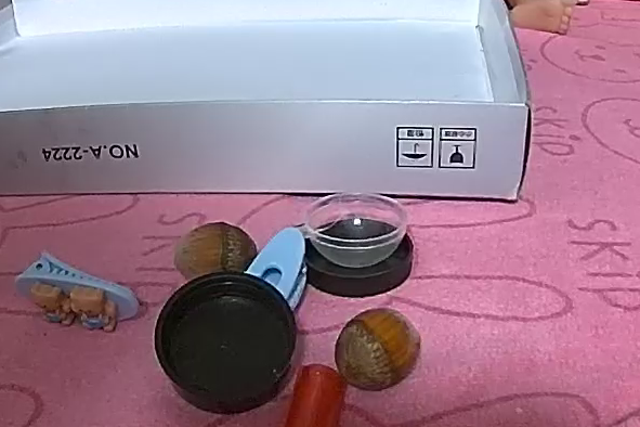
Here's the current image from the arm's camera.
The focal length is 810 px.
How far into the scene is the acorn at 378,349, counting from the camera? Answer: 19.2cm, roughly.
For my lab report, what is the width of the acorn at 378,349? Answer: My estimate is 2.1cm.
